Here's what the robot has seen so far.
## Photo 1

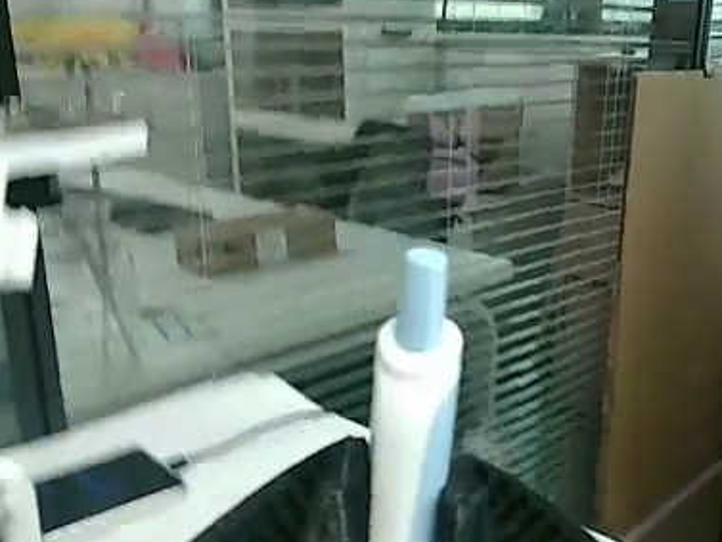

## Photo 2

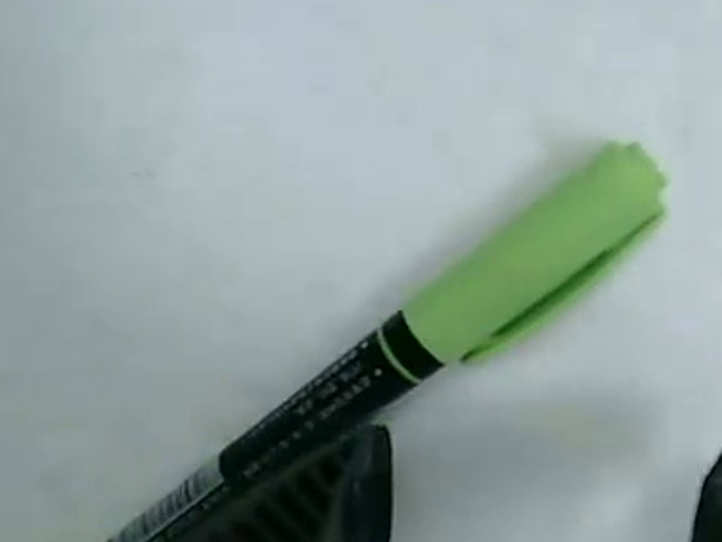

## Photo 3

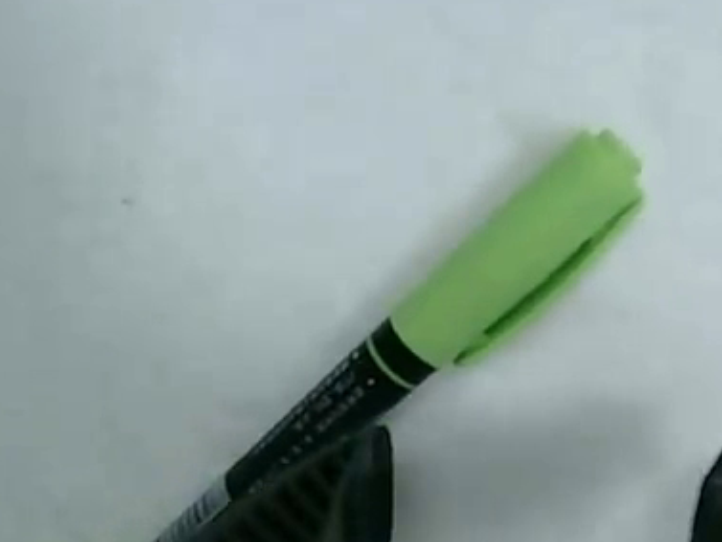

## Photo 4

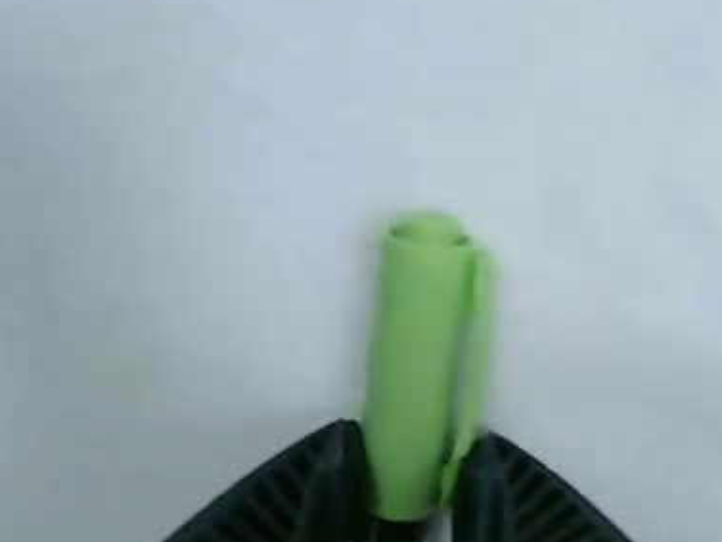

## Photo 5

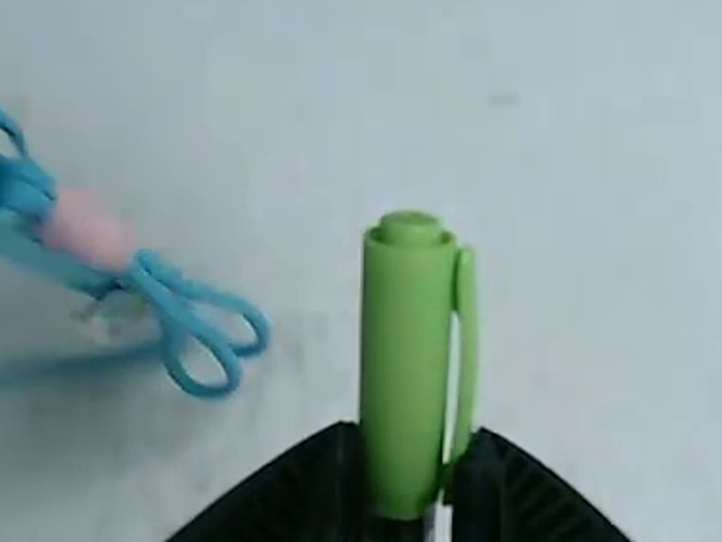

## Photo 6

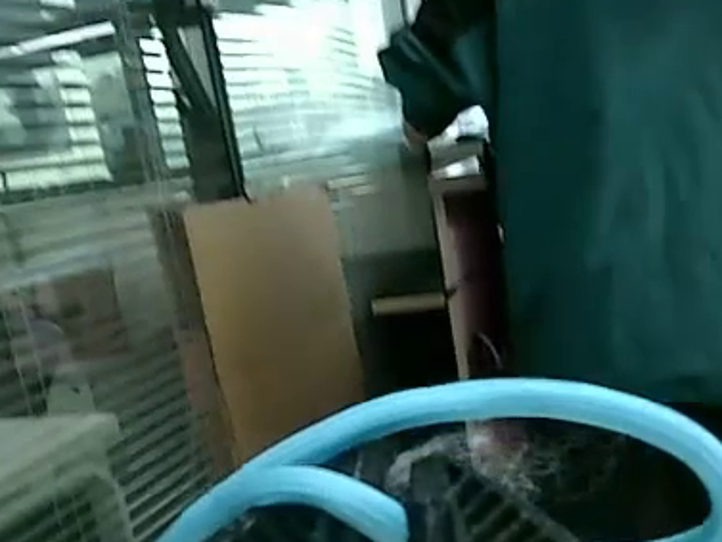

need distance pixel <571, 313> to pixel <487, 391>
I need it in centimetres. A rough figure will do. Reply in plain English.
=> distance from pixel <571, 313> to pixel <487, 391> is roughly 78 cm
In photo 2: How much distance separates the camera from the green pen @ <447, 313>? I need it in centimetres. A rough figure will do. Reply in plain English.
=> The camera's distance to the green pen @ <447, 313> comes out to 13 cm.
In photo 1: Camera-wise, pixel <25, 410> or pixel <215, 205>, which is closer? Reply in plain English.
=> Comparing pixel <25, 410> and pixel <215, 205>, the smaller distance from the camera belongs to pixel <25, 410>.
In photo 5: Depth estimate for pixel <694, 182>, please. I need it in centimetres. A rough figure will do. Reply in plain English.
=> The range from the camera to pixel <694, 182> is 34 cm.
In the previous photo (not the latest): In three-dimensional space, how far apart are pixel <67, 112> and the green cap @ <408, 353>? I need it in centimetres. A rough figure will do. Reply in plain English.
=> The straight-line distance between pixel <67, 112> and the green cap @ <408, 353> is 30 cm.
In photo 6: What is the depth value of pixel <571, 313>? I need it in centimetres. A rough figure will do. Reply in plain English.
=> The camera is separated from pixel <571, 313> by 89 cm.
